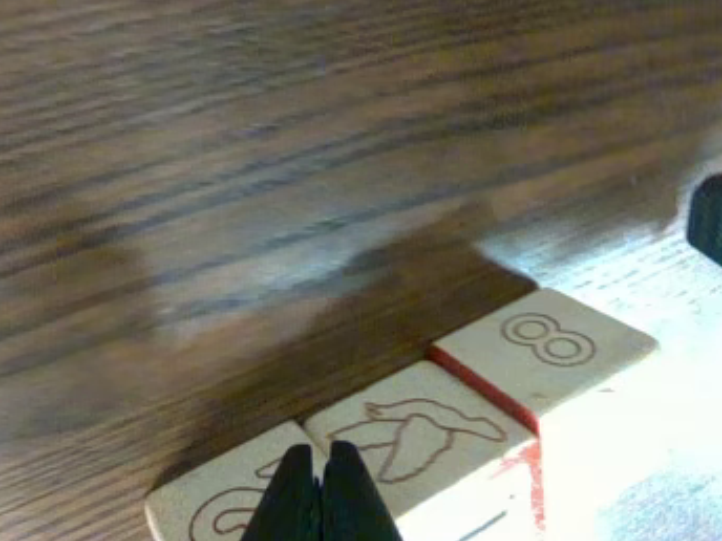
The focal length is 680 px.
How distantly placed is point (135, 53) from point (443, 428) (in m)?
0.078

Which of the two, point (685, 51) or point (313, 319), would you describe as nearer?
point (313, 319)

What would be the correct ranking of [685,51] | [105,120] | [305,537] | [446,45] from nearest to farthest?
[305,537]
[105,120]
[446,45]
[685,51]

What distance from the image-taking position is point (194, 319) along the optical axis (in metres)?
0.109

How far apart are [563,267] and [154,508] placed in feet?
0.315

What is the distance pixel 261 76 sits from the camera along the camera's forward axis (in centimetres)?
10.2

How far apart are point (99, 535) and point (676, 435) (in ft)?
0.520

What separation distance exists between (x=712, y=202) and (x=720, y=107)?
0.025 metres

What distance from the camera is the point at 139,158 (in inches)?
3.81

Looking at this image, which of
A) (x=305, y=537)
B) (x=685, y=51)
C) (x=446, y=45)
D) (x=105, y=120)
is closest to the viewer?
(x=305, y=537)

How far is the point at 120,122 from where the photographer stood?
0.308 feet

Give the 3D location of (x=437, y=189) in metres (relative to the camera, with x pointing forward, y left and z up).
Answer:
(0.126, -0.014, 0.015)

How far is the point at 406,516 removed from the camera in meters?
0.104

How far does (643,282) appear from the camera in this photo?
0.168 m

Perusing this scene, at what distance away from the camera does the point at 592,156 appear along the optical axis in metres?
0.145

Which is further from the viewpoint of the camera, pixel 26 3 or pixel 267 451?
pixel 267 451

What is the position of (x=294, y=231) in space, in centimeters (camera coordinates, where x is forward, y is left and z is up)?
(11.4, 1.1, 0.7)

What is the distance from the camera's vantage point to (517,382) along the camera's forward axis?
0.123 m

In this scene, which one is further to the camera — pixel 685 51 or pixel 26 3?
pixel 685 51

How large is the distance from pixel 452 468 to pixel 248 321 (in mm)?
41

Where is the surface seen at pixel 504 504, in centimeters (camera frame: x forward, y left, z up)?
(11.5, -2.4, -3.8)

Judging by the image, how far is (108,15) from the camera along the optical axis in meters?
0.089

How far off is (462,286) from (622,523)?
0.349 feet
